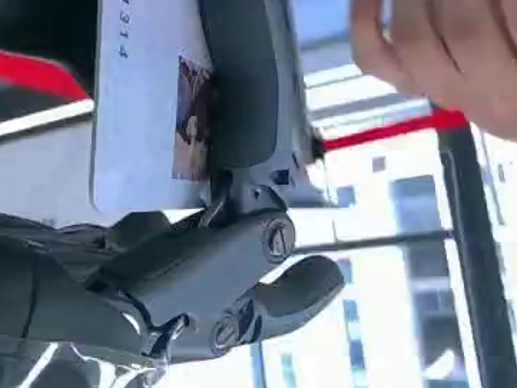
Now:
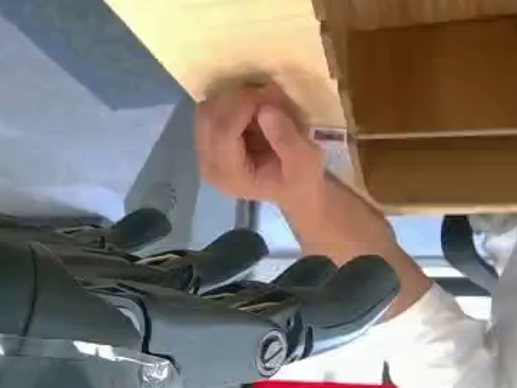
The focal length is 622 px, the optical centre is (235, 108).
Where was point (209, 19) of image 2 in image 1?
out of view
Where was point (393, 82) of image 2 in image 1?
out of view
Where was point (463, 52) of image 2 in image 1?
out of view
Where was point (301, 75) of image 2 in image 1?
out of view
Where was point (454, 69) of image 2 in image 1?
out of view
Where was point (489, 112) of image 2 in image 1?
out of view
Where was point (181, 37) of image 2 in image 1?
out of view
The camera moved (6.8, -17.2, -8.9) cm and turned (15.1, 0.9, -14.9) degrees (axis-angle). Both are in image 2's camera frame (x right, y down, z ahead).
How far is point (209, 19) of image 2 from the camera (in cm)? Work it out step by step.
Match in image 1: out of view, so can't triangulate
Depth: about 38.7 cm
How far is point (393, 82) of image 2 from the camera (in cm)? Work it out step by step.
Match in image 1: out of view, so can't triangulate
Depth: about 24.7 cm
